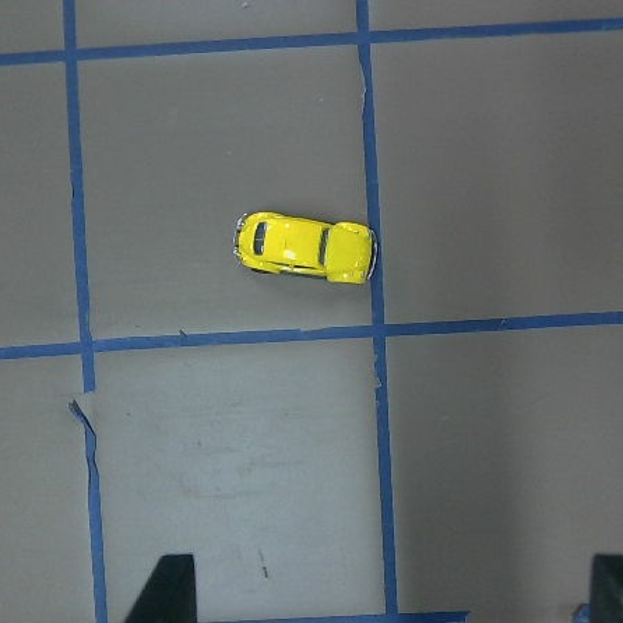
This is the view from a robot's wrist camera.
Query: Not the length, the width: how wide is the car at pixel (275, 243)?
Result: 44 millimetres
Query: Length of the car at pixel (275, 243) (longest side)?
Result: 111 millimetres
